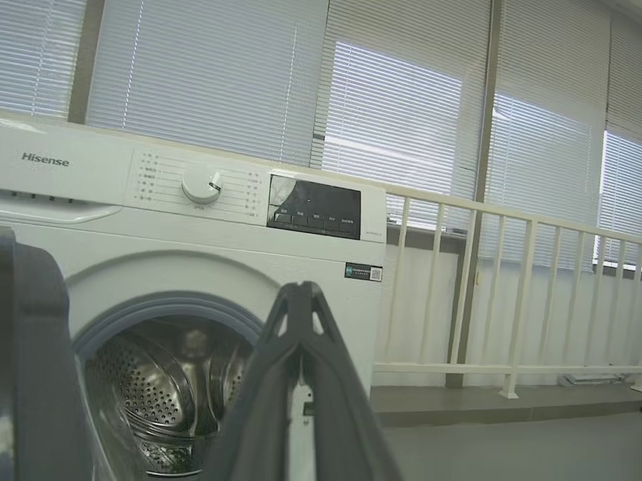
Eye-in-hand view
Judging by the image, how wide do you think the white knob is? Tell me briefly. roughly 5.0 cm
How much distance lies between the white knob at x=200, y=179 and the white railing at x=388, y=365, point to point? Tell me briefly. I get 118.3 cm.
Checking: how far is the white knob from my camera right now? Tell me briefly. Approximately 44.0 cm.
